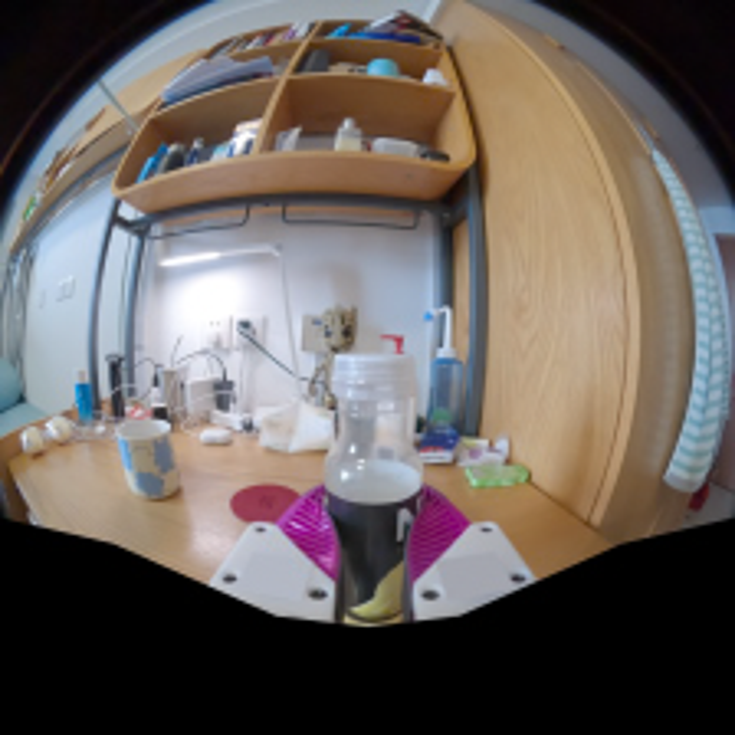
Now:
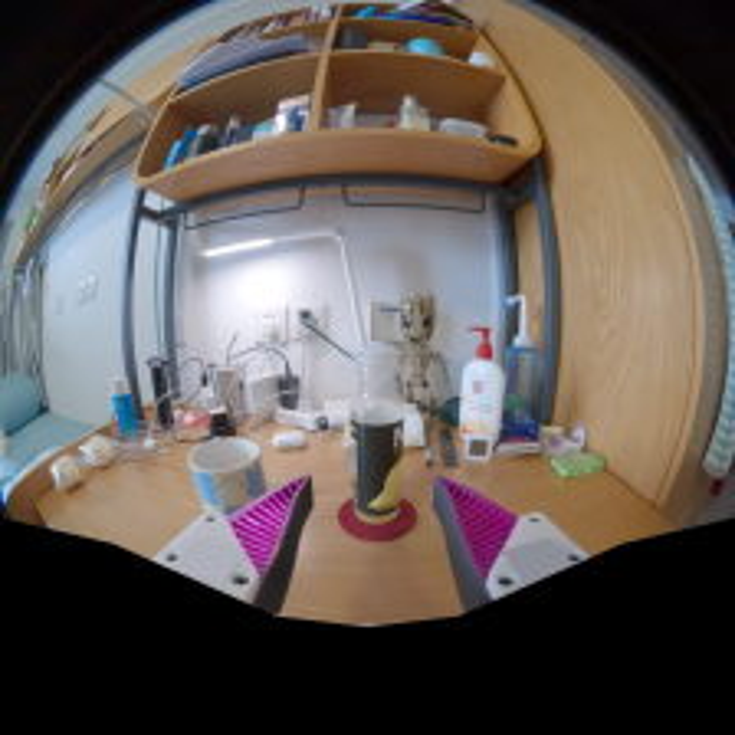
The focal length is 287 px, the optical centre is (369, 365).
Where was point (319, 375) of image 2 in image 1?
[255, 383]
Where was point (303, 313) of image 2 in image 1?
[243, 323]
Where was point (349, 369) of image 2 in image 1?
[282, 378]
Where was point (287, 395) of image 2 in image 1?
[220, 396]
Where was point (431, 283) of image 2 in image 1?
[365, 298]
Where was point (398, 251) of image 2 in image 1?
[335, 267]
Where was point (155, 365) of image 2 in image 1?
[113, 361]
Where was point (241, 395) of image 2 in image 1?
[181, 394]
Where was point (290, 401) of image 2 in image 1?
[224, 404]
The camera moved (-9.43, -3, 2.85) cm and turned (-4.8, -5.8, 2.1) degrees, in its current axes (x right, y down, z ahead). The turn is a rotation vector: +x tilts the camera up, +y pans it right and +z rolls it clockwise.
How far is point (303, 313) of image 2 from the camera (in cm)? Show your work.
Same point in image 1: (243, 323)
Lens distortion: too large to triangulate
Estimated depth ≈ 63.8 cm
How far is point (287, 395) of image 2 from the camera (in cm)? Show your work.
Same point in image 1: (220, 396)
Lens distortion: too large to triangulate
Estimated depth ≈ 59.2 cm
